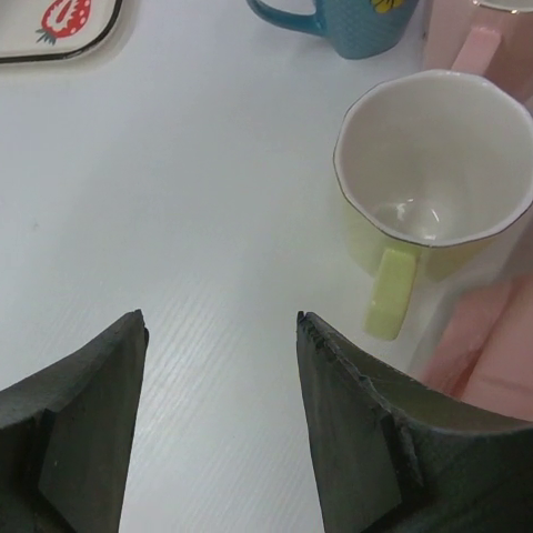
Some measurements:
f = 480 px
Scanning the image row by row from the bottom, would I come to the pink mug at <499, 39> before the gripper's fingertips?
no
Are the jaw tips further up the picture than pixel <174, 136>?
no
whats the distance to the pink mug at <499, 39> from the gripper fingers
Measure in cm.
19.3
